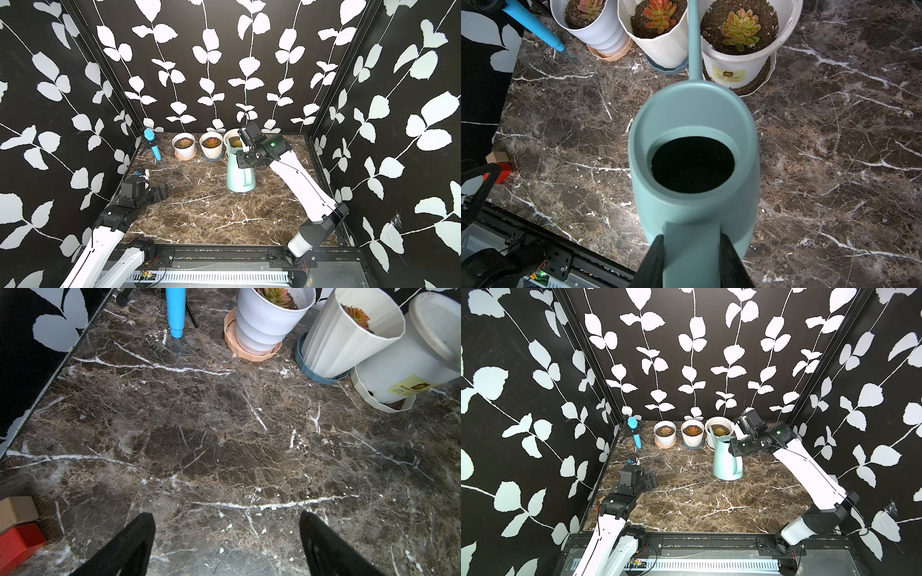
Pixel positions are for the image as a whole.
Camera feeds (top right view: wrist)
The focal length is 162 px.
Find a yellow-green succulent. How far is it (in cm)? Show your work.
Pixel: (740, 29)
Endpoints: (722, 33), (757, 23)
Span in pixels = √((757 - 722)² + (33 - 23)²) = 36 px
Actual span ≈ 5.9 cm
Distance from the camera = focal length · actual span / span in pixels = 162 · 5.9 / 36 = 26.6 cm
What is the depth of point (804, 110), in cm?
35.2
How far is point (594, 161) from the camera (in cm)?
42.8
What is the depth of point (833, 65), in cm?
34.8
